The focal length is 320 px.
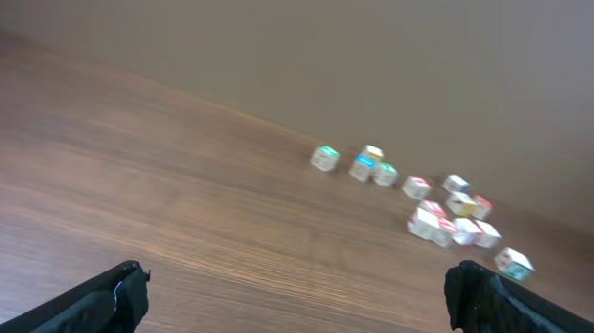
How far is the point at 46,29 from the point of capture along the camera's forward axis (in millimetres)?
552

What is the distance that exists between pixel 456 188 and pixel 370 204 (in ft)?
0.829

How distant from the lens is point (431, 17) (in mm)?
526

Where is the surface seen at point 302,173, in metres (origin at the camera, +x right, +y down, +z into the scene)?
(0.010, 0.011, 0.499)

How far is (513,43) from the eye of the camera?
0.542 m

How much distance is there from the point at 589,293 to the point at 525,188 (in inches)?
9.74

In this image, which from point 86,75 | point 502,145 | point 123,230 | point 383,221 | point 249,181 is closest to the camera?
point 123,230

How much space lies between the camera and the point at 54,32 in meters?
0.554

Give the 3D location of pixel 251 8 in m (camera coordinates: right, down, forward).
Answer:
(-0.075, -0.264, 0.527)

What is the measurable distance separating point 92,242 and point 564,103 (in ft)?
2.554

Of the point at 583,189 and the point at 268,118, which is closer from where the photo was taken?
the point at 268,118

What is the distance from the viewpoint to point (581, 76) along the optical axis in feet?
1.857

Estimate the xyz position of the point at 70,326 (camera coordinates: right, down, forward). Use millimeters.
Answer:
(-47, 33, 66)

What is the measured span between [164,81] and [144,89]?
0.052 metres

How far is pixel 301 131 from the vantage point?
2.080ft

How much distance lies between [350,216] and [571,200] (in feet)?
1.981

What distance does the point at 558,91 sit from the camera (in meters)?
0.580

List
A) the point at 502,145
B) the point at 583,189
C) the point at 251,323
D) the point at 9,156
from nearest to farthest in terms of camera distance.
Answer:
the point at 251,323 → the point at 9,156 → the point at 502,145 → the point at 583,189

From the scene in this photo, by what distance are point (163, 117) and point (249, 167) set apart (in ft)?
0.525

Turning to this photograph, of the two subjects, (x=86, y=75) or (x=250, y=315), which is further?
(x=86, y=75)

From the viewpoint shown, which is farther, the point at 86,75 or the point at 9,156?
the point at 86,75

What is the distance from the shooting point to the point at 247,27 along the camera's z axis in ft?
1.781

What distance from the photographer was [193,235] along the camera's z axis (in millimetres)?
317
